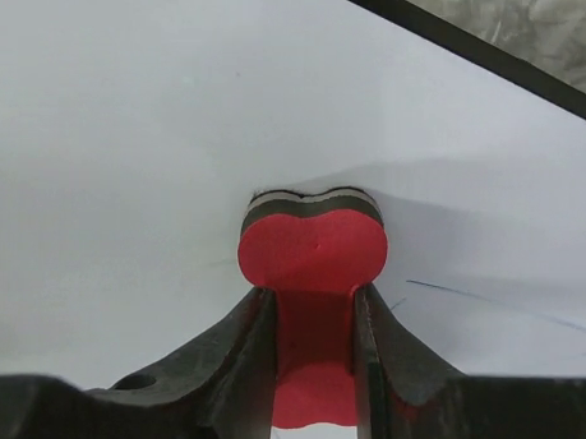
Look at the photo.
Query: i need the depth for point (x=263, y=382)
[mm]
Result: I'd say 113 mm.
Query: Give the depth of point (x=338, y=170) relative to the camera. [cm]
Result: Roughly 13.3 cm from the viewpoint.
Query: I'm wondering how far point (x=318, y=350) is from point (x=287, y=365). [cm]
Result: About 1.0 cm.
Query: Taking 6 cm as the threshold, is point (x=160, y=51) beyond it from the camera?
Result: yep
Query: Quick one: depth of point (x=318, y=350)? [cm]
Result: I'd estimate 13.7 cm.
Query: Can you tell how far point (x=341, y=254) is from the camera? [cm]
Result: Close to 12.6 cm.
